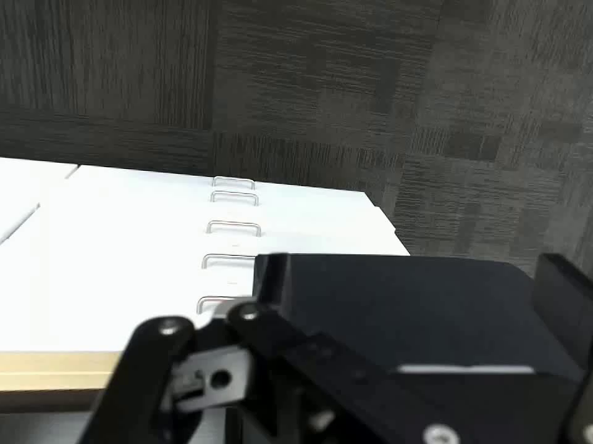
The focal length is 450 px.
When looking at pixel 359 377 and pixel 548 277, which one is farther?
pixel 548 277

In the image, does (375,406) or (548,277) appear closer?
(375,406)

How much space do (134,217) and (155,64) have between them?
0.522 meters

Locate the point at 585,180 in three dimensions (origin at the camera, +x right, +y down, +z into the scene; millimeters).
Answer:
(1104, -157, 1654)

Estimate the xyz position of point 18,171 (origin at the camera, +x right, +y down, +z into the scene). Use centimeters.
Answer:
(-67.4, -12.3, 116.1)

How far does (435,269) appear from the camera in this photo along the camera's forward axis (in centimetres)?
50.7

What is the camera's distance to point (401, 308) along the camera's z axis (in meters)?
0.427

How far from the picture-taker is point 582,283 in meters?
0.128

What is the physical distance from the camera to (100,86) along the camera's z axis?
129.7 cm

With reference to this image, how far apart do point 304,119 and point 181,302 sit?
83.5 centimetres

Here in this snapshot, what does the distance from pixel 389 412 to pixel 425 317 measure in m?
0.363

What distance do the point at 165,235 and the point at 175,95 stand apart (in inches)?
22.05

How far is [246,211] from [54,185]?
0.447 metres

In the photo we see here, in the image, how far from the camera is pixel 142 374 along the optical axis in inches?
3.67

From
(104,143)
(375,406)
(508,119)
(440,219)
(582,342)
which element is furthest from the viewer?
(440,219)

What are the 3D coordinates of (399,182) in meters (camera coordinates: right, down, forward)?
(0.355, -0.135, 1.539)

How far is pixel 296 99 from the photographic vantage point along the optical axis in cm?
137.4

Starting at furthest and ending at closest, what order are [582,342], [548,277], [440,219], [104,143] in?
1. [440,219]
2. [104,143]
3. [548,277]
4. [582,342]

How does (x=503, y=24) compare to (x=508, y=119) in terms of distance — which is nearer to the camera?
(x=503, y=24)

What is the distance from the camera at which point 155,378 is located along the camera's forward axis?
0.092 m

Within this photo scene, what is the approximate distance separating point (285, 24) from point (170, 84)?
36.7 cm

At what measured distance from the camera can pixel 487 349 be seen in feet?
1.254

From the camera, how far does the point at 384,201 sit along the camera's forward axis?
1561mm
